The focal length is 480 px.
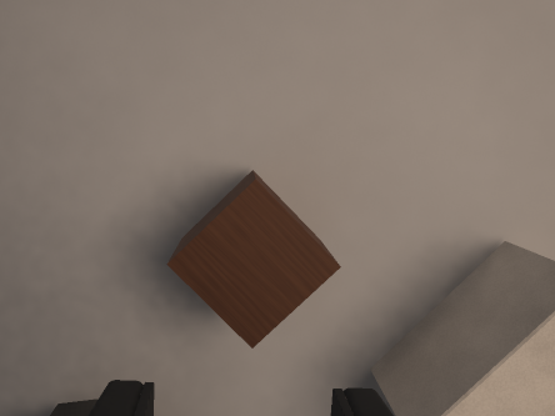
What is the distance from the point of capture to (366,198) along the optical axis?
228 millimetres

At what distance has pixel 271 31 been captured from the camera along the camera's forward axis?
8.38 inches

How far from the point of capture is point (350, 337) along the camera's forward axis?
238 mm

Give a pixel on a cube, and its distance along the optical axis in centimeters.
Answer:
(253, 260), 18.1 centimeters

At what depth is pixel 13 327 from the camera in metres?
0.225

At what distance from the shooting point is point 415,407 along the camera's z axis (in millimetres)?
196

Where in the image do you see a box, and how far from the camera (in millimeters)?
(516, 371), 182 millimeters

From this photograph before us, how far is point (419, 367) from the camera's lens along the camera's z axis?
213 millimetres

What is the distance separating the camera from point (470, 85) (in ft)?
0.733

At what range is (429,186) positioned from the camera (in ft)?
0.752
